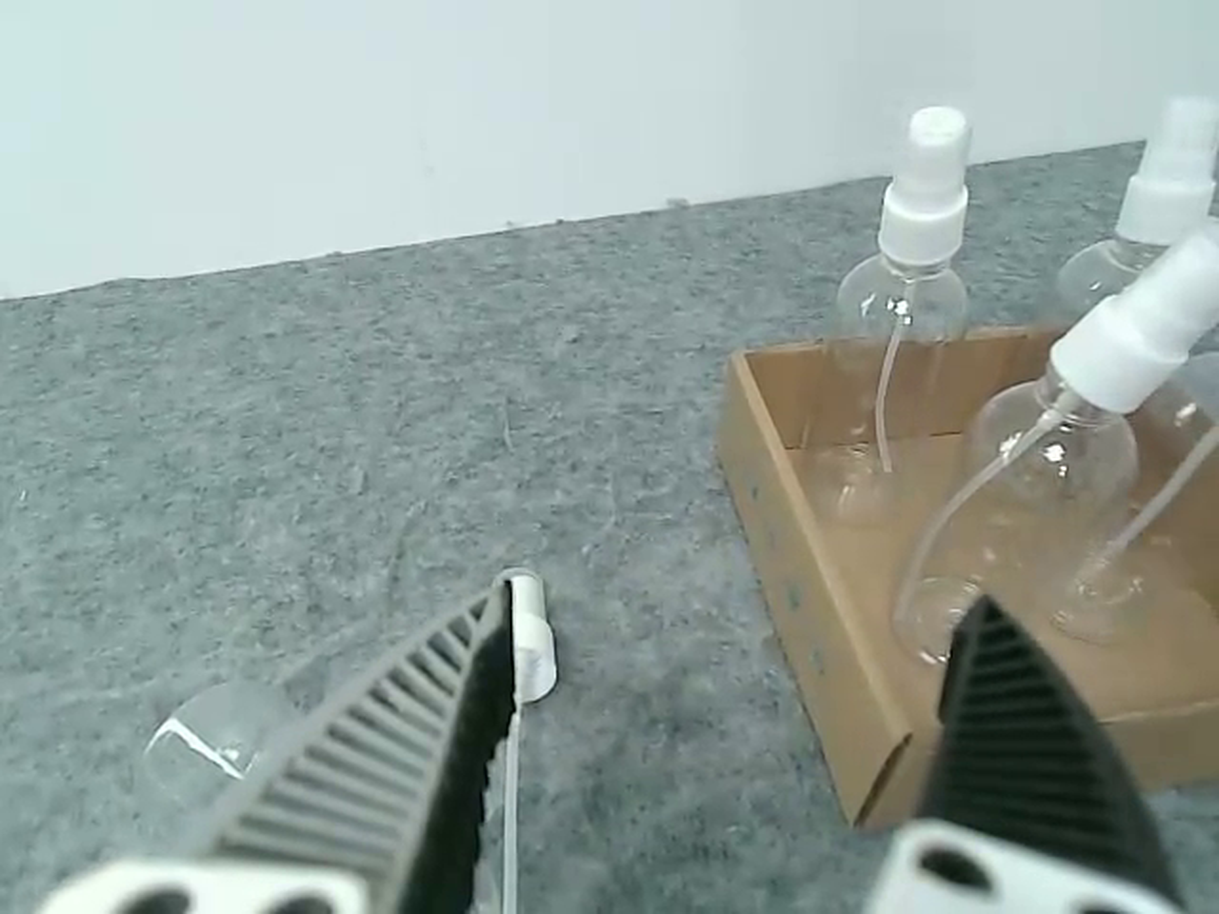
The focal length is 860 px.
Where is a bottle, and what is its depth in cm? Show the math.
Location: (903, 296)
Edges: (838, 291), (953, 338)
Size in the image = √((953 − 838)² + (338 − 291)²) = 124 px
Physical size ≈ 3.8 cm
Distance = focal length × physical size / size in the image = 860 × 3.8 / 124 = 26.4 cm
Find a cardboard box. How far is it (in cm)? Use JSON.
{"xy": [827, 576], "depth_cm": 23.7}
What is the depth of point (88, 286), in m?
0.46
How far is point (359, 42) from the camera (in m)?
0.42
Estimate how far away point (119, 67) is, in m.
0.40
